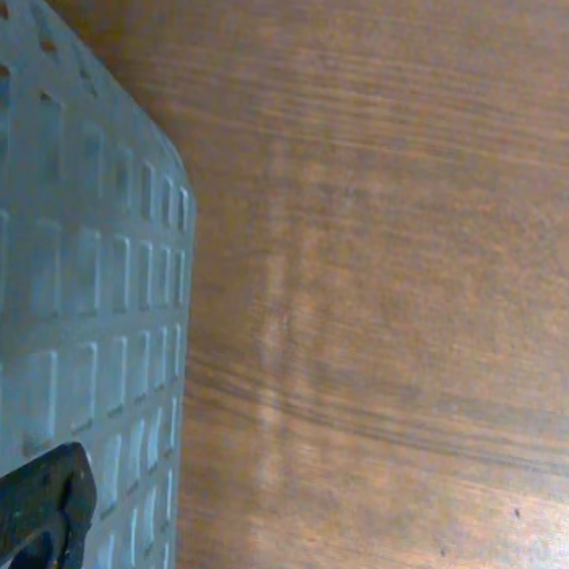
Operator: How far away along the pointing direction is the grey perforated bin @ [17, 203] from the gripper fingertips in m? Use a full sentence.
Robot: Only counting the approach direction, the grey perforated bin is forward of the fingertip plane by 0.061 metres.
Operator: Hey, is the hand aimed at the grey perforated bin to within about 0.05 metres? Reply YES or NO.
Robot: NO
